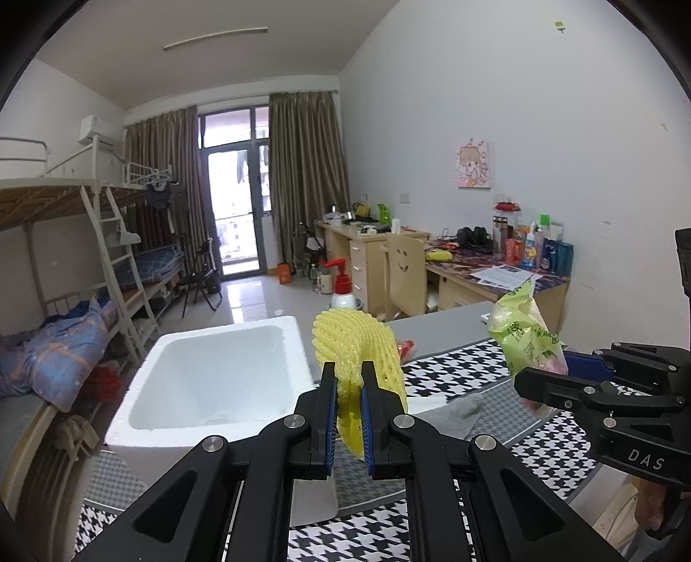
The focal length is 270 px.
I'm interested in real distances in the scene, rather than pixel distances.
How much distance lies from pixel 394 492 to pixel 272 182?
3.79 m

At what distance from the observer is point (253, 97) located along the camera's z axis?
2.88 metres

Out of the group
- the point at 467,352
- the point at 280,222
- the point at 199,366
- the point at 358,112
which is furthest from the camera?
the point at 280,222

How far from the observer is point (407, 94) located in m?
1.75

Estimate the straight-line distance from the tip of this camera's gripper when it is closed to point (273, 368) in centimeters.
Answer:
19.5

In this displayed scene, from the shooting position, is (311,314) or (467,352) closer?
(467,352)

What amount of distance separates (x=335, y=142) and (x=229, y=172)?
5.278 feet

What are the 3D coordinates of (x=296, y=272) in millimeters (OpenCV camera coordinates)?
(-730, -396, 3696)

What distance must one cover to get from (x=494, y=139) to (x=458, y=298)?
3.279 feet

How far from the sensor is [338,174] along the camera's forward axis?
3573mm

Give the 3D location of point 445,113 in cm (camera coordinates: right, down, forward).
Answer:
(68.4, -131.9, 143.8)

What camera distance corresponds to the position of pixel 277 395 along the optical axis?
1.024 ft

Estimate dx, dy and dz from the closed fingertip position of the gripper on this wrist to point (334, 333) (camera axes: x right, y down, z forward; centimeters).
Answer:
(-0.7, -1.7, 1.4)

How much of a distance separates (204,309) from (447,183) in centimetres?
273.7

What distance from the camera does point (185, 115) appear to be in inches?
101.19

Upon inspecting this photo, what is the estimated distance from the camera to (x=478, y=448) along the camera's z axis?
0.06 metres

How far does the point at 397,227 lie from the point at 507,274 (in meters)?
1.19

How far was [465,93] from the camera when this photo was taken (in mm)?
1181

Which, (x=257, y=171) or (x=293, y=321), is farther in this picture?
(x=257, y=171)

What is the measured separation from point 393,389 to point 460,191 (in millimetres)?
1772

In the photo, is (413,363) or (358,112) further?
(358,112)

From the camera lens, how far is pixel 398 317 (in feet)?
5.16

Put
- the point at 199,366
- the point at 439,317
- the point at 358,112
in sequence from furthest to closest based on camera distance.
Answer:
the point at 358,112 > the point at 439,317 > the point at 199,366

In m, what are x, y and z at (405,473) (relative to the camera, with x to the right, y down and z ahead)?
(0.017, 0.051, 0.066)

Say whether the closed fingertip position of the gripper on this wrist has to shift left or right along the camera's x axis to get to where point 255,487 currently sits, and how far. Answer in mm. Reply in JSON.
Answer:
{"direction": "left", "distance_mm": 22}

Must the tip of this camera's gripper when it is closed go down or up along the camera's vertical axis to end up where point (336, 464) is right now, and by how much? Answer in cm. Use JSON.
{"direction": "down", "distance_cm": 16.4}

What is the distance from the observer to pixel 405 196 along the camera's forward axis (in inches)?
88.46
